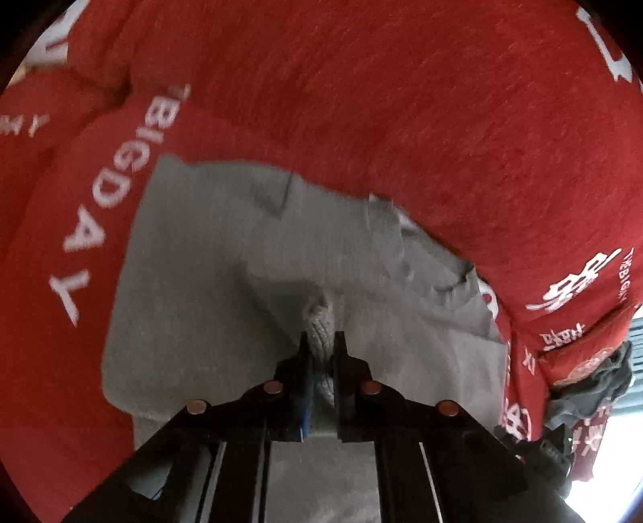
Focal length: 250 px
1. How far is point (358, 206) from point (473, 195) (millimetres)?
about 103 millimetres
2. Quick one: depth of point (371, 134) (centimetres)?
about 15 centimetres
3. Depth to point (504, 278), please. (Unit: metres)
about 0.27 metres
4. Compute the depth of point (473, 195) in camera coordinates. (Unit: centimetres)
about 18 centimetres
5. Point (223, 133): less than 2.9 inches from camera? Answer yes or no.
no
